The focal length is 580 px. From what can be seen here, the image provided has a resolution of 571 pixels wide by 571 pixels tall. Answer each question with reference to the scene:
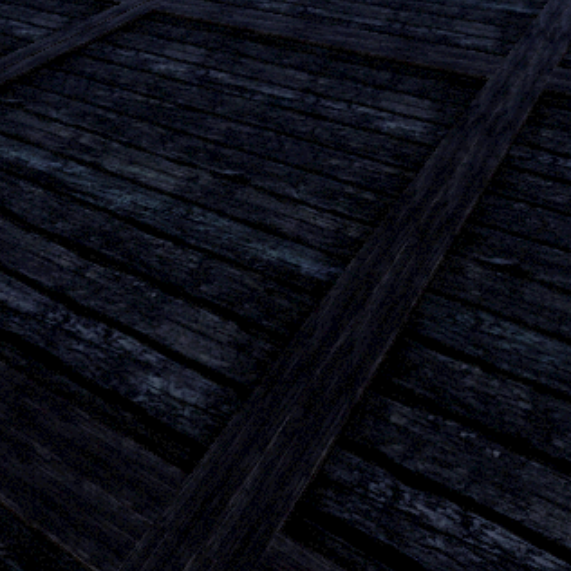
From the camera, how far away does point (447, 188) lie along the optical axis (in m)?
2.51

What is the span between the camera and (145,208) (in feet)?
8.77

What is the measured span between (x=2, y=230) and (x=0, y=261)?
0.21 meters

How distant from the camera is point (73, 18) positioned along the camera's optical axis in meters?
4.39

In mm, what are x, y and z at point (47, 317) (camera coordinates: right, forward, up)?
(-871, 2273, -98)

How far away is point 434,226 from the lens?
235 centimetres

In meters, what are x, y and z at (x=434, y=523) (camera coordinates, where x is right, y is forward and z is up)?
(0.41, 1.61, -0.62)

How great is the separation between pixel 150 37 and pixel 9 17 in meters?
1.34

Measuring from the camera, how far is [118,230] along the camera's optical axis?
8.48 feet

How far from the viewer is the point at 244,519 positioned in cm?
165

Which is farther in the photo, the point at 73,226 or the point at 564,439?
the point at 73,226

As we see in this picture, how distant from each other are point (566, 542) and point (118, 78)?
3.38 metres

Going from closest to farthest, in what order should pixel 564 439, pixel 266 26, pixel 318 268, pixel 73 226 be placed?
pixel 564 439 → pixel 318 268 → pixel 73 226 → pixel 266 26

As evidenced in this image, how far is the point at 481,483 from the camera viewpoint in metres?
1.66

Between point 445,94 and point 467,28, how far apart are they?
99 cm

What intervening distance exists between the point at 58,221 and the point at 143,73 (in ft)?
4.75

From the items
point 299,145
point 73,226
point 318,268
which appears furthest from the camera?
point 299,145

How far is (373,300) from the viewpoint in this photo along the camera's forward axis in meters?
2.11

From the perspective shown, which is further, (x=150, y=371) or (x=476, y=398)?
(x=150, y=371)

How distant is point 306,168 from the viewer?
9.18ft

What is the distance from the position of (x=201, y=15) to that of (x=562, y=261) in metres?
3.26

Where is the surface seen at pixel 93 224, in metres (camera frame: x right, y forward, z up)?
(-0.84, 2.63, 0.29)

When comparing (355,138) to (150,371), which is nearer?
(150,371)
